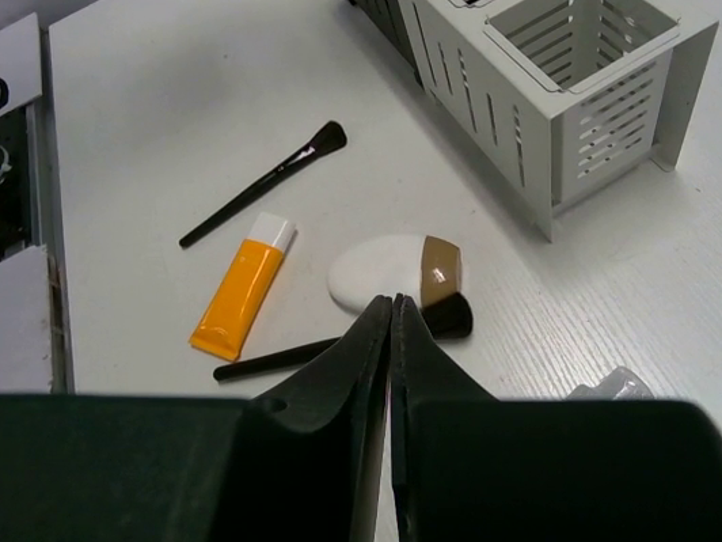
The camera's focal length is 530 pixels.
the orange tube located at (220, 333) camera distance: 40 cm
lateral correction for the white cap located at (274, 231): left: 11 cm
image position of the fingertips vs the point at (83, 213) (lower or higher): lower
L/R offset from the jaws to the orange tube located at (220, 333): left: 14 cm
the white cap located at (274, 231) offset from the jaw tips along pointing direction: 20 cm
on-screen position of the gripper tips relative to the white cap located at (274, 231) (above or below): below
